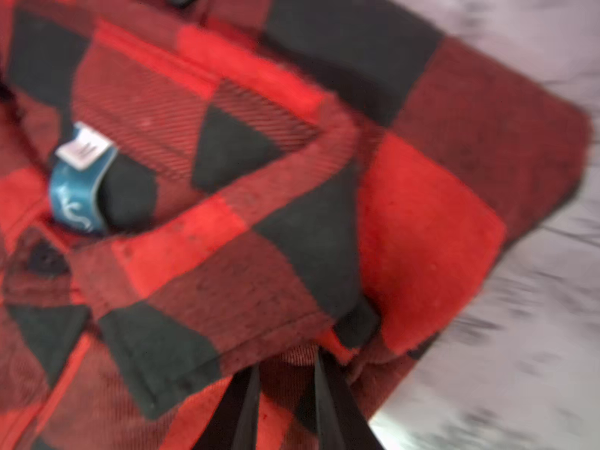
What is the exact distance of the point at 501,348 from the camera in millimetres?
85

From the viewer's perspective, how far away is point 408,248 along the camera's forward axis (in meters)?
0.079

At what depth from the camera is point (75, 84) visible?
73mm

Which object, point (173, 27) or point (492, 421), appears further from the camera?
point (492, 421)

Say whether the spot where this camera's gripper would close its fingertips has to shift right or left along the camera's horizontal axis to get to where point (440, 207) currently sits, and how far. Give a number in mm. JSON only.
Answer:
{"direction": "right", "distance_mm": 46}

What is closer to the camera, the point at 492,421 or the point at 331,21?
the point at 331,21

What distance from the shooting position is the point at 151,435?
93mm

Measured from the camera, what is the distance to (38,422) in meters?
0.094

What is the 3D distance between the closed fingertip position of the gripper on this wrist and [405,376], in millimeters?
44

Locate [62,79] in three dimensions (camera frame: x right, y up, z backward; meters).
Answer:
(-0.074, 0.043, -0.074)

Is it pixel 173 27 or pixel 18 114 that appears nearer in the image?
pixel 173 27

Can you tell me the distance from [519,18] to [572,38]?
14 millimetres

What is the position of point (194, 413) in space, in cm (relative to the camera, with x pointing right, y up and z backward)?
(-3.9, -6.5, -9.3)

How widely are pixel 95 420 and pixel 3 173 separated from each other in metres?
0.091

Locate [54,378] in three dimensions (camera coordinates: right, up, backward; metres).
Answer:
(-0.093, -0.054, -0.092)

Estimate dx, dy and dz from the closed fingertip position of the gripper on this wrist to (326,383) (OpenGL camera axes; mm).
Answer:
(13, 5, 20)

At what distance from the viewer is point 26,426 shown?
0.310 feet

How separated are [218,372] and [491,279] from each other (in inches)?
3.53

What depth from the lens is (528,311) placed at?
0.082 m

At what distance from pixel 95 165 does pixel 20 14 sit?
0.053 metres

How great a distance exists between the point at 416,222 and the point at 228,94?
63mm

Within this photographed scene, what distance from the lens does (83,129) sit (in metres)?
0.075

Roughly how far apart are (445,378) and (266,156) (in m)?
0.093

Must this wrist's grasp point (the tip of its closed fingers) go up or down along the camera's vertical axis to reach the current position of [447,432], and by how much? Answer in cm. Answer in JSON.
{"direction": "down", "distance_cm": 2.1}

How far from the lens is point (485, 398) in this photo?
89mm
